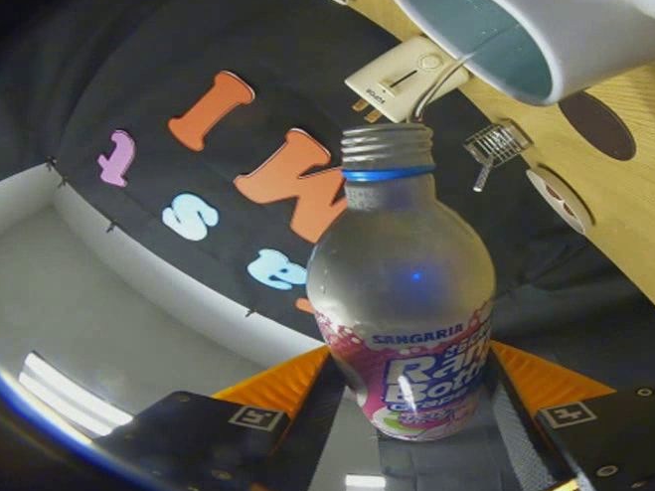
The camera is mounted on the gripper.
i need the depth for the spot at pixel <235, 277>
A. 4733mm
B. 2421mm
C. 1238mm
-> C
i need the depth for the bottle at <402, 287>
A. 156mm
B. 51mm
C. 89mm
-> C
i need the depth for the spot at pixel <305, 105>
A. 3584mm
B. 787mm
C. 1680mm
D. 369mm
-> B
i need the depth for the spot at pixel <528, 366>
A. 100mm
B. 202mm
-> A
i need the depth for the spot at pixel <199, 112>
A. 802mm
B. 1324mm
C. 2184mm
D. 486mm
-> A
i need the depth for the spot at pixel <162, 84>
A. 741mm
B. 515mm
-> A
